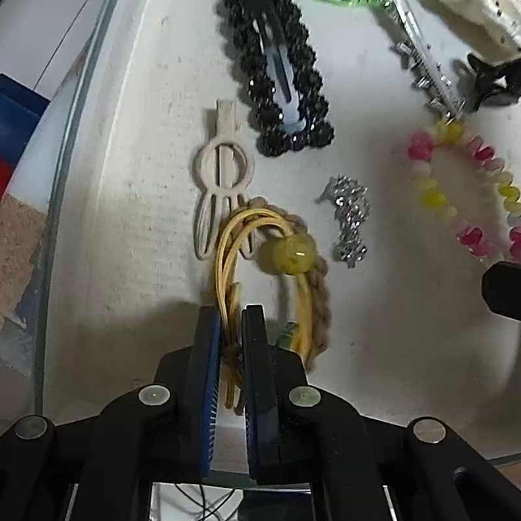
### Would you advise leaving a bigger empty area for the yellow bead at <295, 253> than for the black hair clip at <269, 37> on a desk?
no

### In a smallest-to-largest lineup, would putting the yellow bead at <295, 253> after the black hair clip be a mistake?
yes

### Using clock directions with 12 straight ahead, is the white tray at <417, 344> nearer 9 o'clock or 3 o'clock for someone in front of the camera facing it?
9 o'clock

